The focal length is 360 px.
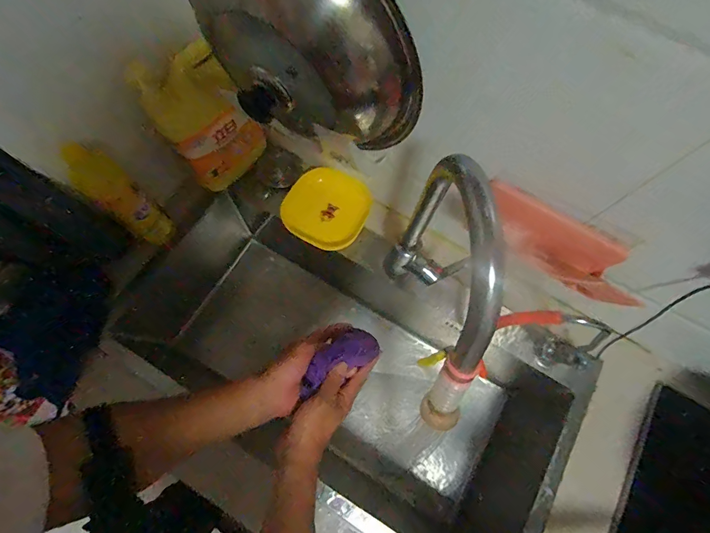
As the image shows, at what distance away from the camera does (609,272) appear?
0.461 meters

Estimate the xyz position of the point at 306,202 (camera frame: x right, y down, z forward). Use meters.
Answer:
(-0.085, -0.113, 0.644)

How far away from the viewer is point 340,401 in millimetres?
428

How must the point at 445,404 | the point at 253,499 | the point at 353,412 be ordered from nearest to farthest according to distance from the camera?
the point at 445,404
the point at 253,499
the point at 353,412

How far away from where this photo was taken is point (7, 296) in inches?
23.87

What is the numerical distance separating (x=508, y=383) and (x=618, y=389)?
173 mm

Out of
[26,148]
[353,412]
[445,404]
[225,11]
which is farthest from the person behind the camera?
[353,412]

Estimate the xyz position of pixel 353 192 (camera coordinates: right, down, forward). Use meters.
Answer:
(-0.003, -0.131, 0.643)

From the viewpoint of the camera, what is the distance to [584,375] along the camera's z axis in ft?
1.973

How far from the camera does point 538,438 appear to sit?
1.916ft

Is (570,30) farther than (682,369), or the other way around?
(682,369)

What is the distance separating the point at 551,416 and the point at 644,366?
191 millimetres

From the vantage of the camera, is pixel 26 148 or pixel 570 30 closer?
pixel 570 30

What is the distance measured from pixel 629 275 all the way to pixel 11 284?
3.028ft

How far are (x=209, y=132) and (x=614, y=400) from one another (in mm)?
789

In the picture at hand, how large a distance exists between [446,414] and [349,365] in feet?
0.467

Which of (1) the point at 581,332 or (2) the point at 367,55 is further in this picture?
(1) the point at 581,332

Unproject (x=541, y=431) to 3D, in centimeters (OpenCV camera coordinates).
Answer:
(30.1, 26.7, 58.8)

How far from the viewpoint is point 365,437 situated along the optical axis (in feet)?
2.418

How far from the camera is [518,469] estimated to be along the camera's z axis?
1.900 feet

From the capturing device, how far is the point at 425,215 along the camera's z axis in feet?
1.391

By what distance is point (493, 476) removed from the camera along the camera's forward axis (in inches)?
23.67

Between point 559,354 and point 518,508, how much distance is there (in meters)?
0.240
